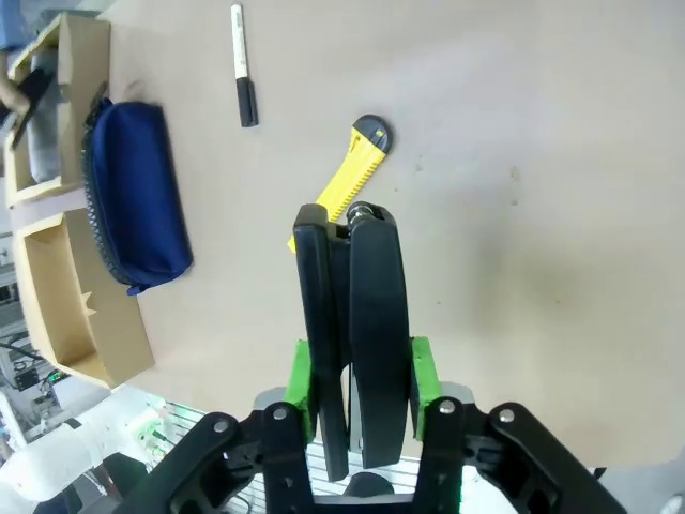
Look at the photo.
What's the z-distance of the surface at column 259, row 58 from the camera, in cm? 33.1
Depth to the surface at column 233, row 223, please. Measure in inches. 15.2
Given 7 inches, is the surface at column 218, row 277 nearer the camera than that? No
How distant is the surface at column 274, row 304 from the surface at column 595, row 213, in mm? 312
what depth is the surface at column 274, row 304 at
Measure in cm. 39.0
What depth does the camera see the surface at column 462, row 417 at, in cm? 10.0
